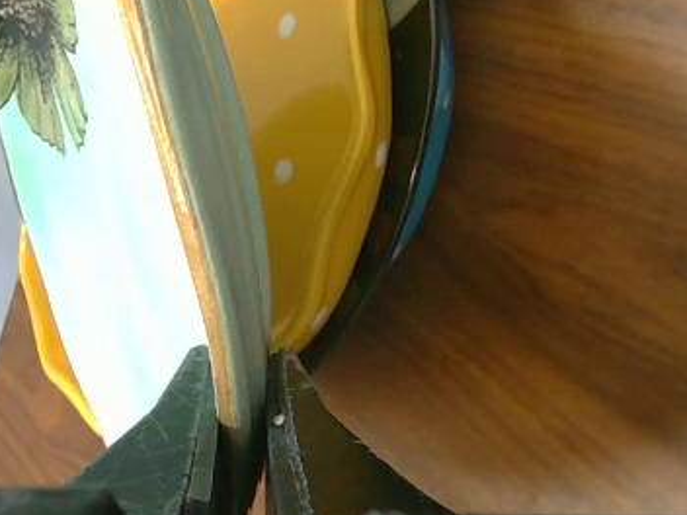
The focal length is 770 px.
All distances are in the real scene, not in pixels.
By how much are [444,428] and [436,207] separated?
0.071 metres

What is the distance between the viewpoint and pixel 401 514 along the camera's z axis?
0.034 metres

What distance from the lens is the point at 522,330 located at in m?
0.232

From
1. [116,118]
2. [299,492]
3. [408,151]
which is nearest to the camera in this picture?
[299,492]

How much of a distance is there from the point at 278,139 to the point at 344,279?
48mm

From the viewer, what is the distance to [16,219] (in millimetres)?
472

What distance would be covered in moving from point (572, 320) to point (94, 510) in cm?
20.2

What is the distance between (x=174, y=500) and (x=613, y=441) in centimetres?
16.5

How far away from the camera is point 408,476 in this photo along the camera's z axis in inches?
9.97

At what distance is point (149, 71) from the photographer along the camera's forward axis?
0.099 meters

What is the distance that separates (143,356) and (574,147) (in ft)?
0.439

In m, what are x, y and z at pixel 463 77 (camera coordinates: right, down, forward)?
(0.038, -0.058, 0.254)

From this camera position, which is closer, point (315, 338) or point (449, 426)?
point (315, 338)

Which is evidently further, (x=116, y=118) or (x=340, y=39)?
(x=340, y=39)

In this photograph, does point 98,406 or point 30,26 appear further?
point 98,406

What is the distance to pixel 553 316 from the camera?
0.742ft

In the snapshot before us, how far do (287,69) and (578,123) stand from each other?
0.277 feet

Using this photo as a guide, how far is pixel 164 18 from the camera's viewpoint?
0.102 metres

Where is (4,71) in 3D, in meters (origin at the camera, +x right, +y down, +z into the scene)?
(-0.106, -0.059, 0.230)

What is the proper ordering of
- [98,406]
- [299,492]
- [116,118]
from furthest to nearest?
[98,406], [116,118], [299,492]

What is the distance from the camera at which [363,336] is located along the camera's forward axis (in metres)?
0.271

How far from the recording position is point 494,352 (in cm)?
23.7

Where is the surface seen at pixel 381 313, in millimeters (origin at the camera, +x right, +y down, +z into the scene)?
(13, 19, 267)
